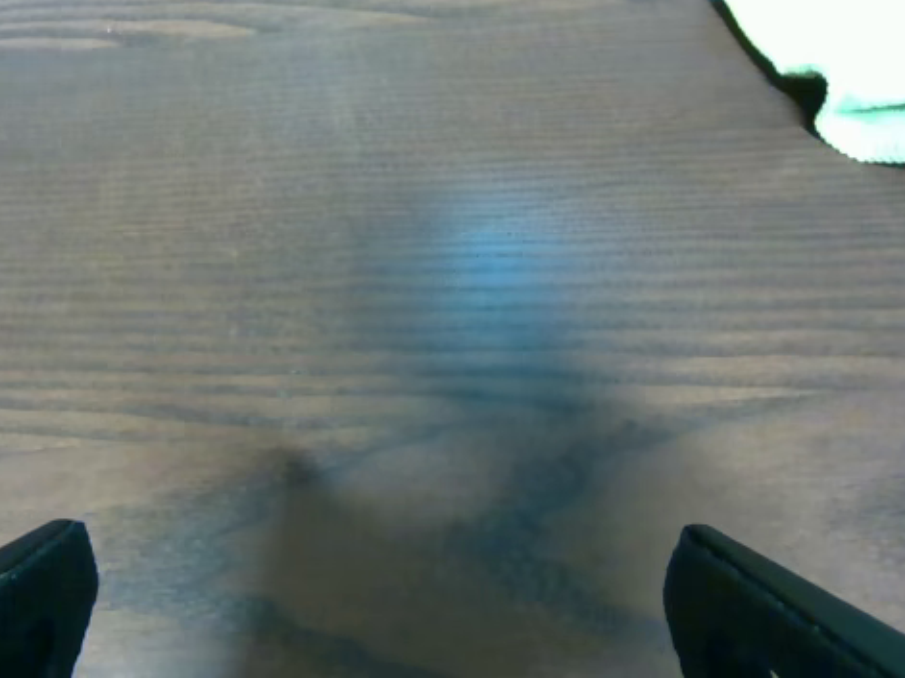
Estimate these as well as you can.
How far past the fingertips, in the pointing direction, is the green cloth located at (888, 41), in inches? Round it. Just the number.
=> 8
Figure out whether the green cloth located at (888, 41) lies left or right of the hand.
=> right
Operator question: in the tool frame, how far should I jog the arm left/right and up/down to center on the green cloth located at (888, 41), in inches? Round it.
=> right by 8, then up by 3
